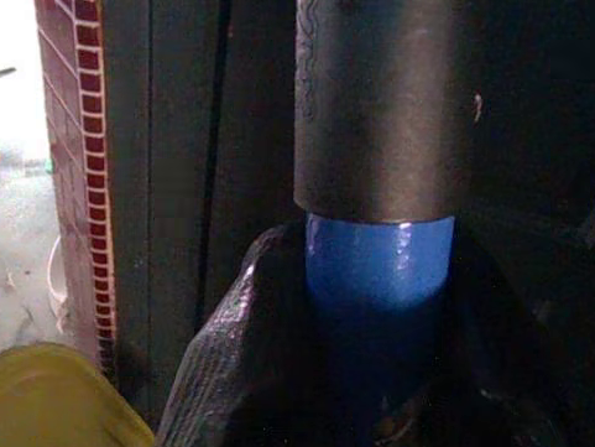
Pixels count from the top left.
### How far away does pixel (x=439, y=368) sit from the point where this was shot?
0.069 meters

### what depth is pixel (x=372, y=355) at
0.068 meters

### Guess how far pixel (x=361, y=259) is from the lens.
0.063 meters

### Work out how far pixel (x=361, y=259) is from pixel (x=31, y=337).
1.018 meters

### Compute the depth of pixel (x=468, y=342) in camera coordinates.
0.062 meters

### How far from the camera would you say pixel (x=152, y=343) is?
0.651 meters

